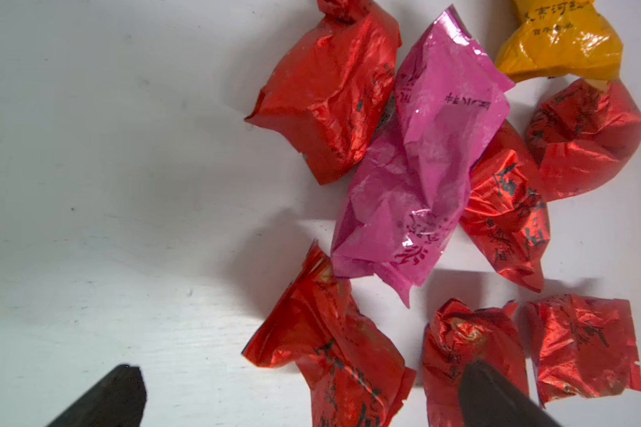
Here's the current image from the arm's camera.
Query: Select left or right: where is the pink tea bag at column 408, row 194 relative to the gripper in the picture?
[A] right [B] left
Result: [A]
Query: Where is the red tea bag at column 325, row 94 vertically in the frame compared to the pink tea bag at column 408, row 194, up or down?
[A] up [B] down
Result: [A]
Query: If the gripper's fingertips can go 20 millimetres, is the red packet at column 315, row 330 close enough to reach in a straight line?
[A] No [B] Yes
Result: [A]
